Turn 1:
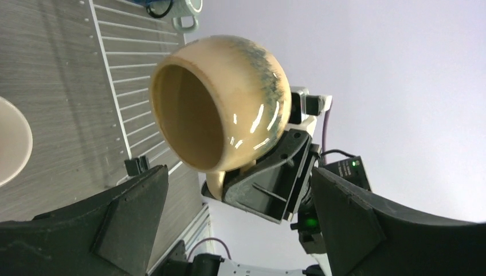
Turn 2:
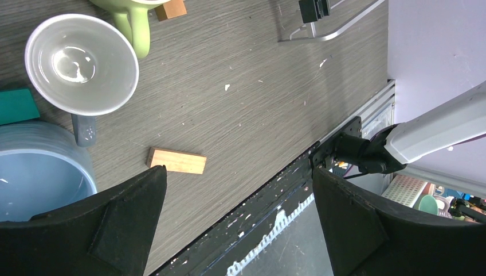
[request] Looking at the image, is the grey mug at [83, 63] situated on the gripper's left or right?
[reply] Left
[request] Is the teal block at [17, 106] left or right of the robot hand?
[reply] Left
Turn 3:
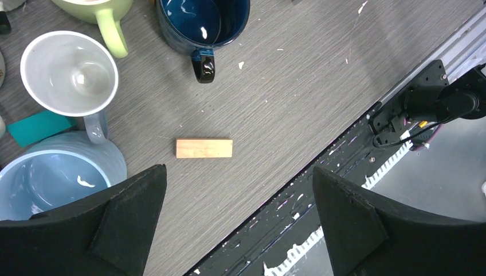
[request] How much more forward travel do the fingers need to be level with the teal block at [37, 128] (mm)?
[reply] 87 millimeters
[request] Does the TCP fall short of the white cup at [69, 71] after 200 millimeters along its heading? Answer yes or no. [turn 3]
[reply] No
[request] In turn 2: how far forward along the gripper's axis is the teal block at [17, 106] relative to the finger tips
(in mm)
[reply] 67 millimeters
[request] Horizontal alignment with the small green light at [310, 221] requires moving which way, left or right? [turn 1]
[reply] Right
